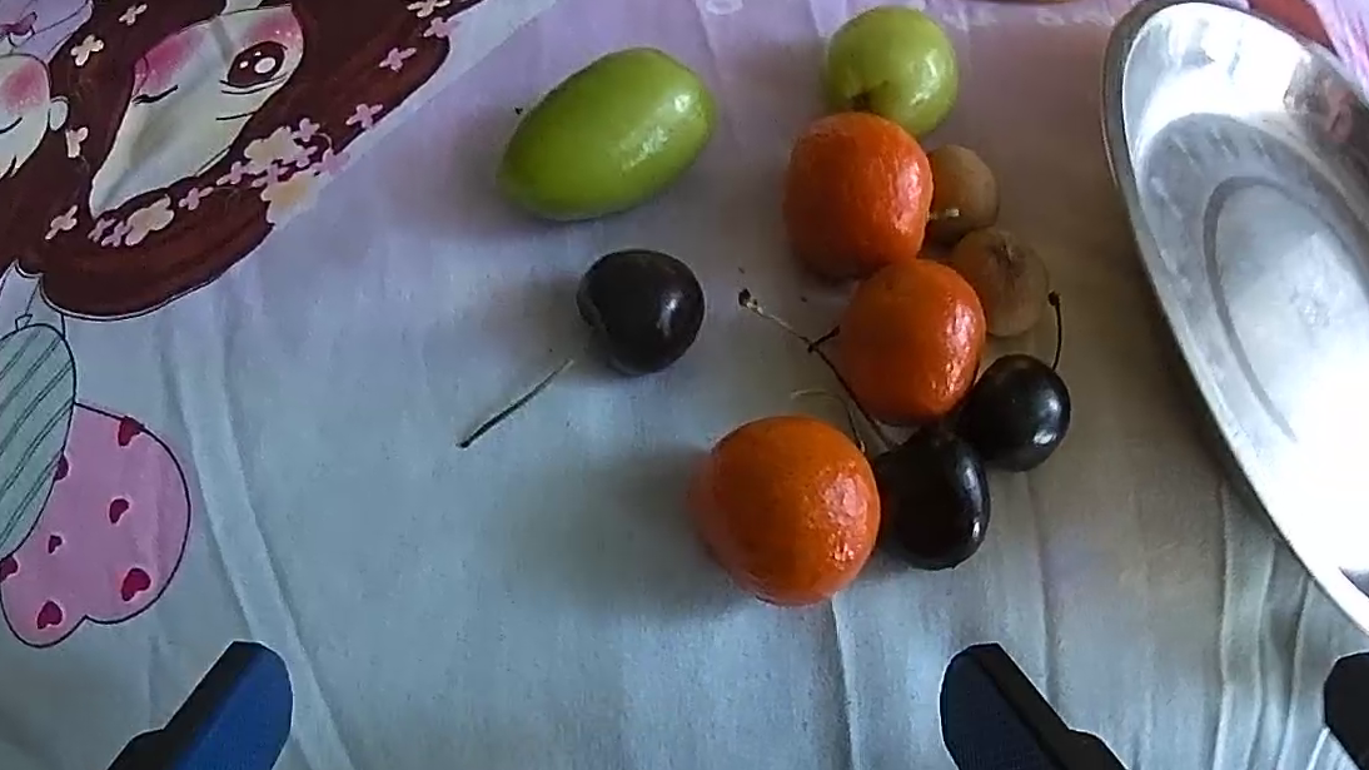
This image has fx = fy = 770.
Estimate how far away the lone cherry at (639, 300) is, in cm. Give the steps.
True size ≈ 2.6 cm
Endpoints: (616, 252), (671, 363)
Size in the image = √((671 − 616)² + (363 − 252)²) = 124 px
Depth = focal length × true size / size in the image = 770 × 2.6 / 124 = 16.1 cm
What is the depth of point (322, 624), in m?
0.148
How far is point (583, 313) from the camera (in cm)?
16.3
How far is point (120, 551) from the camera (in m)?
0.153
